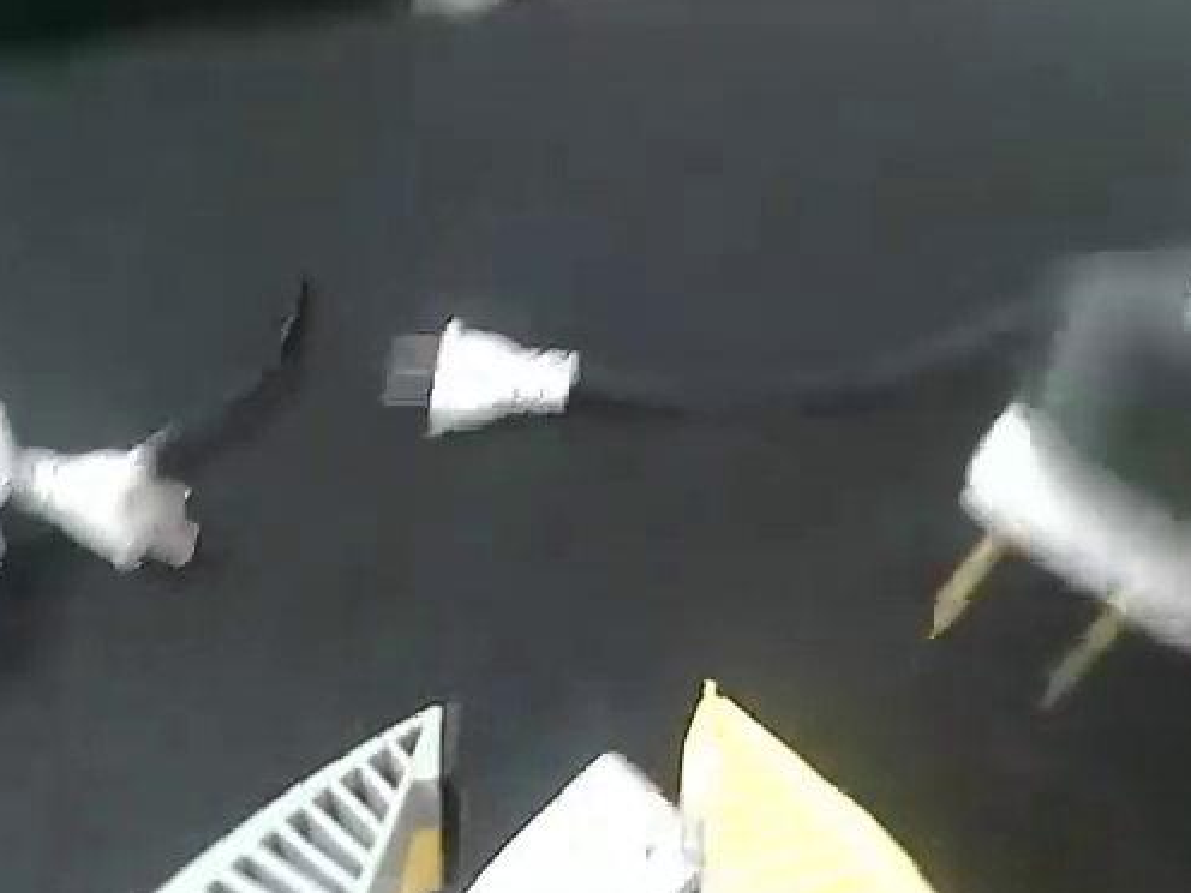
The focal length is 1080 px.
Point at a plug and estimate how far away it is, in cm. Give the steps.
Pixel: (106, 500)
Opposite edges: (25, 511), (186, 507)
Apparent size = √((186 - 25)² + (511 - 507)²) = 161 px
True size ≈ 4.7 cm
Depth = focal length · true size / apparent size = 1080 · 4.7 / 161 = 31.5 cm
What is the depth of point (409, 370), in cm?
34.4
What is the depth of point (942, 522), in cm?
30.3
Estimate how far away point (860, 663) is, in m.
0.277
